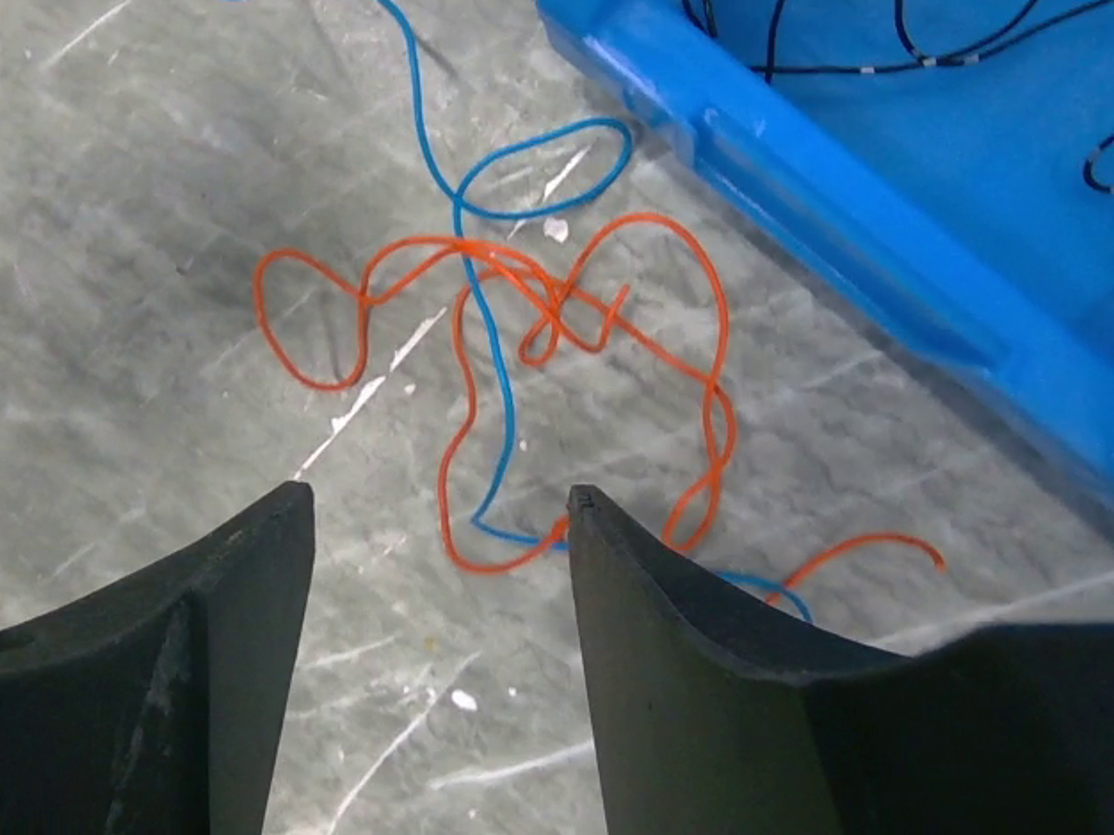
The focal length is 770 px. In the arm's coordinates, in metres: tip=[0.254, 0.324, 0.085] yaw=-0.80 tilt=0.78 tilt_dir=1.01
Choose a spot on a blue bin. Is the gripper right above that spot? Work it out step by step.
Blue bin: at (963, 171)
Spot straight below the gripper: (506, 440)
Offset right in the picture ≈ 0.111 m
Offset up in the picture ≈ 0.070 m
Picture right, in the arm's axes = (cos(yaw), sin(yaw)) = (cos(-0.80), sin(-0.80)) = (0.697, -0.717)
Picture up, in the arm's axes = (-sin(yaw), cos(yaw)) = (0.717, 0.697)
Move = offset right × picture right + offset up × picture up = 0.111 × (0.697, -0.717) + 0.070 × (0.717, 0.697) = (0.128, -0.031) m
Goal = tip + move = (0.254, 0.324) + (0.128, -0.031) = (0.382, 0.293) m
Length of the move = √(0.128² + (-0.031)²) = 0.132 m
Lined up (within 0.02 m)? 0.132 ≥ 0.02, so no
